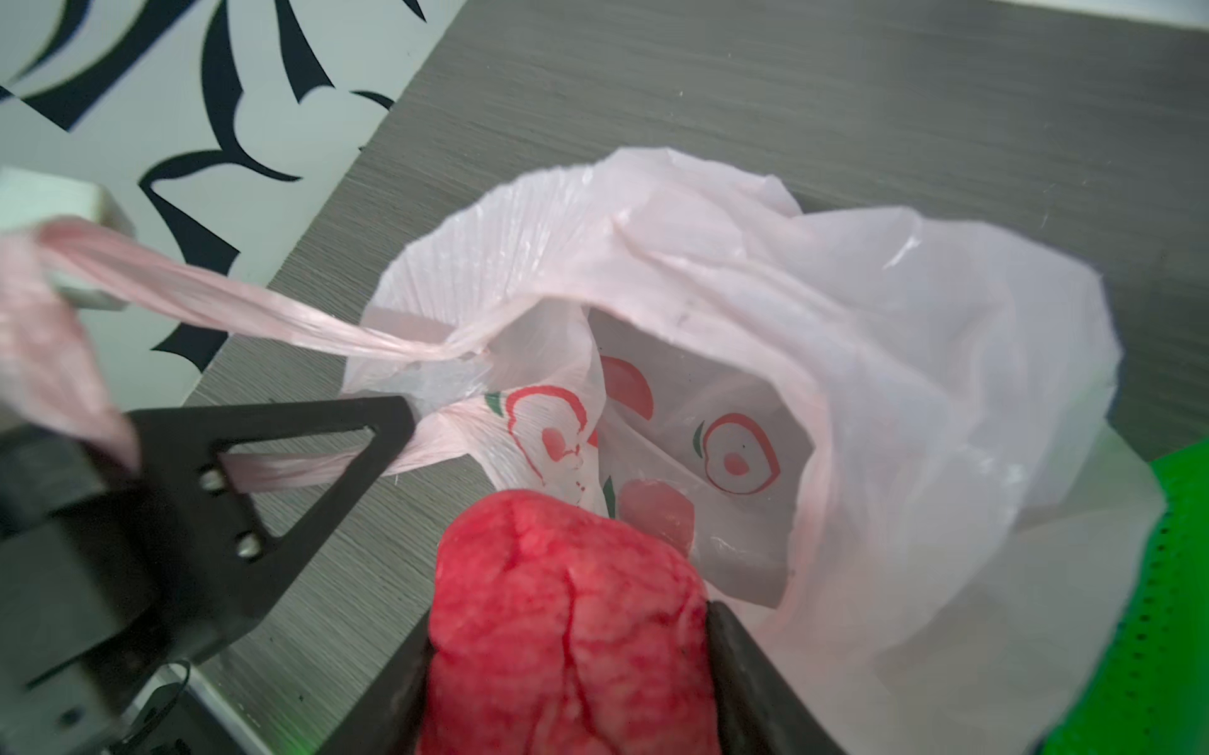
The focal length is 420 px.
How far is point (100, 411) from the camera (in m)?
0.099
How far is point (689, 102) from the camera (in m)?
0.367
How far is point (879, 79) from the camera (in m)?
0.340
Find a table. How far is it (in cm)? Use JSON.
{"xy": [785, 79], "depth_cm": 35.7}
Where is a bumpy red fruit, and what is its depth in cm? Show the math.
Pixel: (563, 562)
Endpoints: (429, 622), (705, 622)
Size in pixels = 705 - 429 = 276 px
Physical size ~ 5.3 cm
Depth = focal length * physical size / size in pixels = 420 * 5.3 / 276 = 8.1 cm
